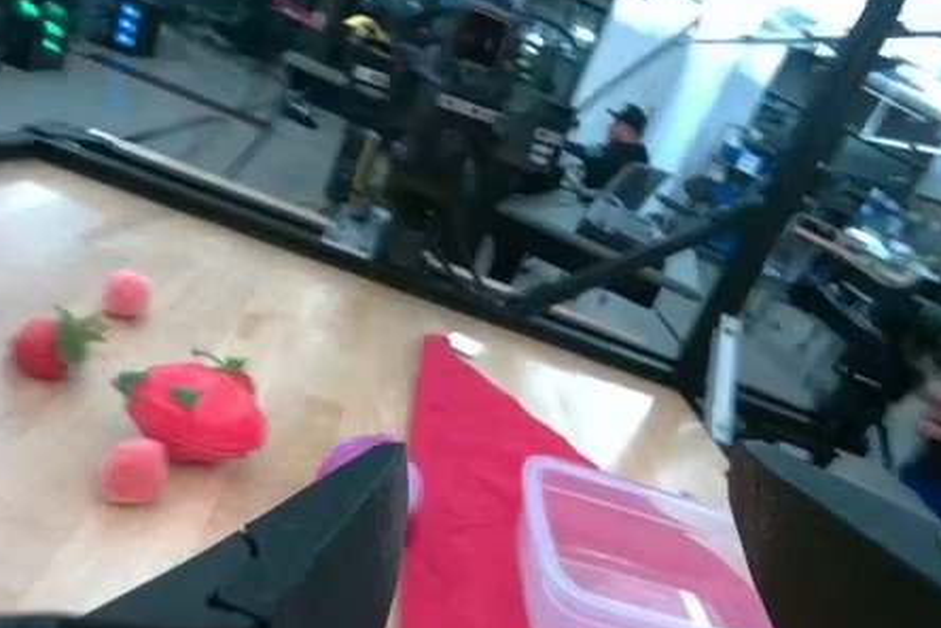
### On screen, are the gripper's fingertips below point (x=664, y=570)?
No.

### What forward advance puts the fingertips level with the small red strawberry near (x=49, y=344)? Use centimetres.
24.3 cm.

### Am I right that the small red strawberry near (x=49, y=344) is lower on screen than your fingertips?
No.

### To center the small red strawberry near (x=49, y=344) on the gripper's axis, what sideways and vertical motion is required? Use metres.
0.257 m to the left, 0.061 m down.

